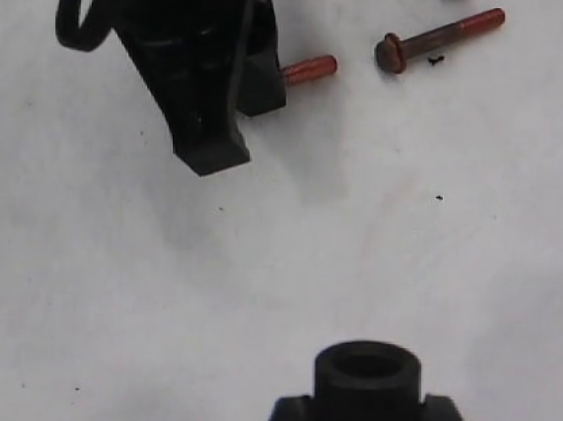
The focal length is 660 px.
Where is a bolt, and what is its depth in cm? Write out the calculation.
Location: (393, 50)
Endpoints: (377, 61), (486, 11)
Span in pixels = sqrt((486 - 377)^2 + (61 - 11)^2) = 120 px
Real span: about 6.8 cm
Distance from the camera = focal length * real span / span in pixels = 660 * 6.8 / 120 = 37.4 cm
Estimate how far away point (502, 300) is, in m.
0.363
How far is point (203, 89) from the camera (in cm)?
22.4
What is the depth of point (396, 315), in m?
0.352
